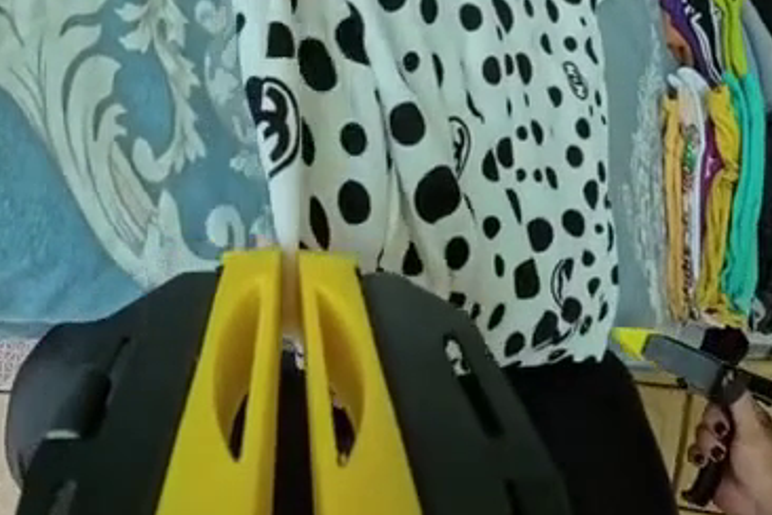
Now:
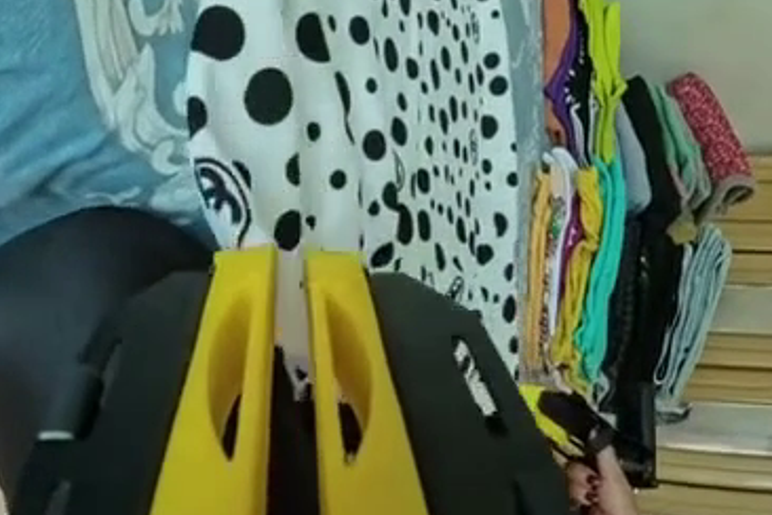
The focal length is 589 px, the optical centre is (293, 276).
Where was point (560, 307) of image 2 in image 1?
[702, 246]
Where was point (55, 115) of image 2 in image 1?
[87, 288]
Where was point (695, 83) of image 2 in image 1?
out of view
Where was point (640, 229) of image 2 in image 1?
out of view
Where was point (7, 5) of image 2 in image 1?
out of view
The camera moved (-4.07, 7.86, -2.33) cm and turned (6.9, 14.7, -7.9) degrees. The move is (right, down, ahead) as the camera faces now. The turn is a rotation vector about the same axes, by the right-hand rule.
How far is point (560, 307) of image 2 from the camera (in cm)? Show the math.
Same point in image 1: (702, 246)
Lens distortion: too large to triangulate
Estimated depth ~ 93.1 cm
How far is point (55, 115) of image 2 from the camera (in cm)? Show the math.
Same point in image 1: (87, 288)
Lens distortion: too large to triangulate
Estimated depth ~ 21.6 cm
